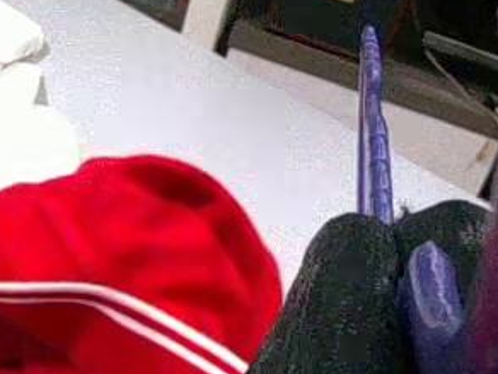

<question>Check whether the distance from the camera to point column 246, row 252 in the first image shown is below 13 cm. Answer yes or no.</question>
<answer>no</answer>
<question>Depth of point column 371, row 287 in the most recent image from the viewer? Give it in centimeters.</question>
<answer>It's 7.0 cm away.</answer>
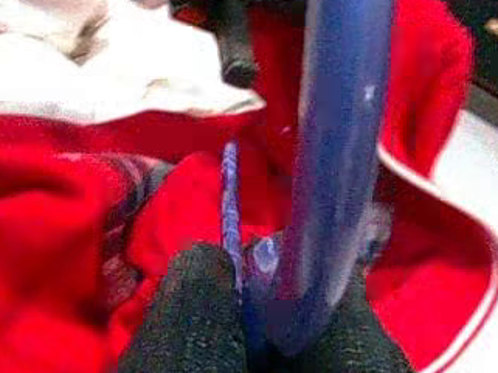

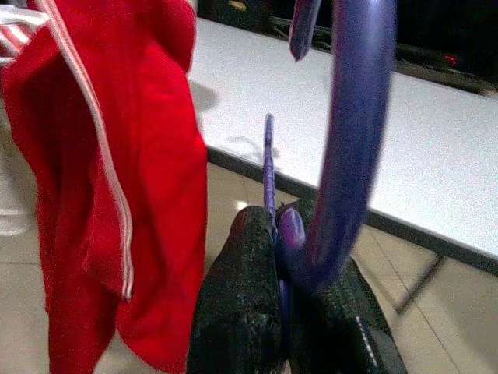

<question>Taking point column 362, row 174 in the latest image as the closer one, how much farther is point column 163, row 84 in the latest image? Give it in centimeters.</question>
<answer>It's 20.5 cm farther away.</answer>
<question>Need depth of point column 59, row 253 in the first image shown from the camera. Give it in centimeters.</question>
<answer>22.6 cm from the camera.</answer>
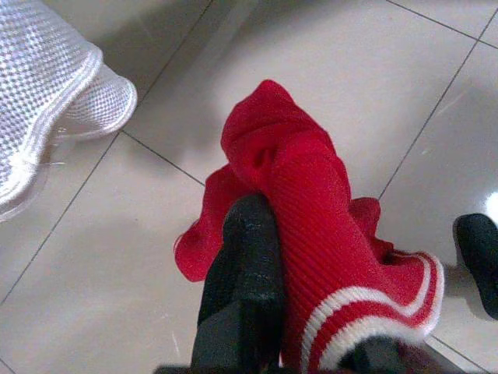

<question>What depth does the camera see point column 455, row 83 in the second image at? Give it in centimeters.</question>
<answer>Approximately 29.7 cm.</answer>
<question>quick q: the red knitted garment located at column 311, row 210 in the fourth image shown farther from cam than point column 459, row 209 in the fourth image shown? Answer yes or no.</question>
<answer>no</answer>
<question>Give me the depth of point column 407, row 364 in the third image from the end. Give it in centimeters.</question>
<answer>Roughly 6.9 cm.</answer>
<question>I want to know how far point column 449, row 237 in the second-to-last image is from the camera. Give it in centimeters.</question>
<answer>Depth: 22.5 cm.</answer>
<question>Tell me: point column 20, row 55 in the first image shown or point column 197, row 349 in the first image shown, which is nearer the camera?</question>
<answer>Closer: point column 197, row 349 in the first image shown</answer>
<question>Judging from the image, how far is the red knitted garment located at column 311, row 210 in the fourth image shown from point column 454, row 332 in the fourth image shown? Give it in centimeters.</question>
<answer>That's roughly 67.8 cm.</answer>
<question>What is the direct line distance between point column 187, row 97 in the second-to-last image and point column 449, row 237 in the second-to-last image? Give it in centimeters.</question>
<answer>It comes to 23.8 cm.</answer>
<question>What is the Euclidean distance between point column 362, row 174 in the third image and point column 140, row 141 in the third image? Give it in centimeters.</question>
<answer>Around 23.7 cm.</answer>
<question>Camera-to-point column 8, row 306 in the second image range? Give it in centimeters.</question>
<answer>I'd estimate 21.2 cm.</answer>
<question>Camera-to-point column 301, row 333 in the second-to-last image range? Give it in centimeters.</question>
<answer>I'd estimate 6.2 cm.</answer>
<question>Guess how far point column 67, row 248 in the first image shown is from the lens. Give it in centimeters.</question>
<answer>22.9 cm, roughly.</answer>
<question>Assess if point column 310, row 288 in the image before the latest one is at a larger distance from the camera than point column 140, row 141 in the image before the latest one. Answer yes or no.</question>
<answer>no</answer>
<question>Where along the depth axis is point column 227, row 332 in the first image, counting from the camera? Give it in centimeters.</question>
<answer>Depth: 25.9 cm.</answer>
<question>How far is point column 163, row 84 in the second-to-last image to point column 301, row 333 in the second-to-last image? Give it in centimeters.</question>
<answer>About 24.8 cm, straight-line.</answer>
